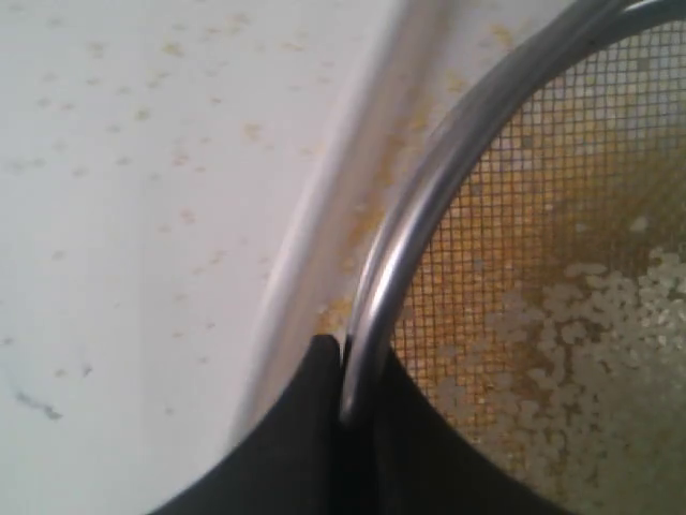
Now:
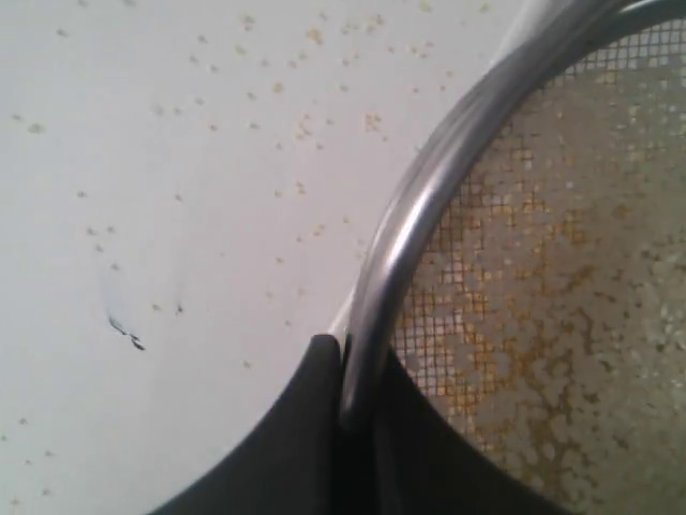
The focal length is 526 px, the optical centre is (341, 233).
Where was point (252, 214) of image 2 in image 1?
[143, 258]
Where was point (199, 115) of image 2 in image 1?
[61, 167]
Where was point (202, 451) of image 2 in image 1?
[146, 502]
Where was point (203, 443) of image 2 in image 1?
[145, 494]
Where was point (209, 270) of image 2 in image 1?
[110, 325]
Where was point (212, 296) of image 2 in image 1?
[120, 350]
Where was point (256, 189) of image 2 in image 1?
[141, 231]
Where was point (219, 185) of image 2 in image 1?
[100, 235]
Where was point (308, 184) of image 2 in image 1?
[196, 215]
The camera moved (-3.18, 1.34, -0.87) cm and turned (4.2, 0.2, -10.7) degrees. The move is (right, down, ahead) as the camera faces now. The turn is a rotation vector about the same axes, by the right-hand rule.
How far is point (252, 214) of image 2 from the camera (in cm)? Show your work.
In image 1: (143, 258)
Lens distortion: small
Without the rotation = (143, 258) rotated by (-4.2, -0.2, 10.7) degrees = (135, 259)
Shift in x = 135 − 252 = -117 px
Pixels from centre = 135 − 341 = -206 px
Depth = (focal length × move right − pixels from centre × move ahead) ÷ shift = (526 × (-3.18) − (-206) × (-0.87)) ÷ (-117) = (-1672.68 − 179.22) ÷ (-117) = -1851.9 ÷ (-117) = 15.8 cm
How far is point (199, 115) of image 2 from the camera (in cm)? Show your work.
In image 1: (61, 167)
Lens distortion: small
Without the rotation = (61, 167) rotated by (-4.2, -0.2, 10.7) degrees = (75, 155)
Shift in x = 75 − 199 = -124 px
Pixels from centre = 75 − 341 = -266 px
Depth = (focal length × move right − pixels from centre × move ahead) ÷ shift = (526 × (-3.18) − (-266) × (-0.87)) ÷ (-124) = (-1672.68 − 231.42) ÷ (-124) = -1904.1 ÷ (-124) = 15.4 cm
